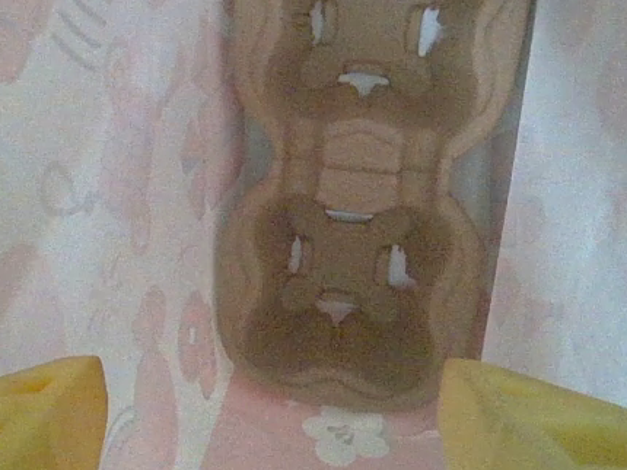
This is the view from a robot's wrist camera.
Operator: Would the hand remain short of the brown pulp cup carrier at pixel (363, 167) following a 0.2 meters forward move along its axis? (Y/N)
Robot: N
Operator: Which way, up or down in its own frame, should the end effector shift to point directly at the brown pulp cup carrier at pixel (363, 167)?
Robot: down
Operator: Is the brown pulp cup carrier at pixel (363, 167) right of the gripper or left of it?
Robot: right
